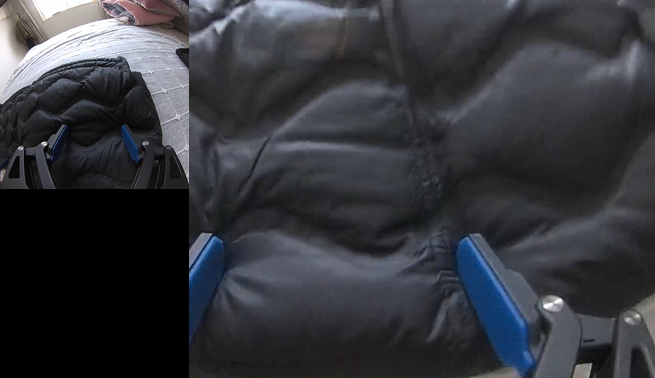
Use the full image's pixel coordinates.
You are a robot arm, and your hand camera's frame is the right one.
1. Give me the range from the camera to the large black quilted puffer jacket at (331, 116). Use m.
0.11
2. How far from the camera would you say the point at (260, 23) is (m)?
0.11
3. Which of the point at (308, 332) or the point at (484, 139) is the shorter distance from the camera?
point at (308, 332)
